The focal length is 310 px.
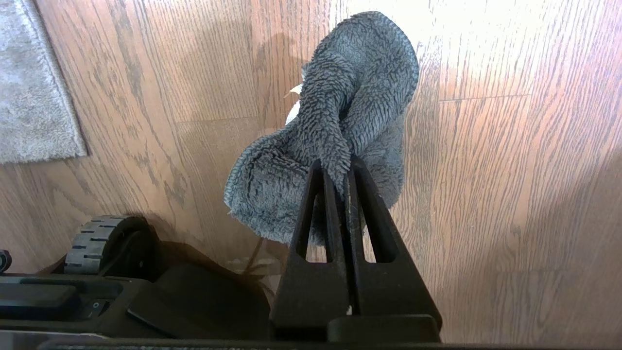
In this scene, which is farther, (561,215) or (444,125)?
(561,215)

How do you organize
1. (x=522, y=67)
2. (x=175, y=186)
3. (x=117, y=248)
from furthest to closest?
1. (x=175, y=186)
2. (x=117, y=248)
3. (x=522, y=67)

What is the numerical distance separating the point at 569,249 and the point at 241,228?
0.573 meters

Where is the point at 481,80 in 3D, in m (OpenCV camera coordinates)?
(0.237, -0.128, 0.428)

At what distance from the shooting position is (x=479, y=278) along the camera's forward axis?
0.567 meters

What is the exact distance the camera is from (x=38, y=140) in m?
0.463

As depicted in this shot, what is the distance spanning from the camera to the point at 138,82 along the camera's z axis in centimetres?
44.6

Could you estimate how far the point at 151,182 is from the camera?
50.9 centimetres

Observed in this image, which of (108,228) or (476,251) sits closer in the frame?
(108,228)

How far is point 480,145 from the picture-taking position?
18.38 inches

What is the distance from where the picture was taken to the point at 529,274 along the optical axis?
1.842 ft

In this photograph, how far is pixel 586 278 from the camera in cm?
56.3

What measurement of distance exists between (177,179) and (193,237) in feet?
0.373

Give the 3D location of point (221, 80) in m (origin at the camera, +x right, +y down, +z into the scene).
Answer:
(-0.124, -0.130, 0.441)

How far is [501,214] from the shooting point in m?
0.513

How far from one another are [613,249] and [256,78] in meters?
0.667

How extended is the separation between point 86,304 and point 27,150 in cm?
26.7
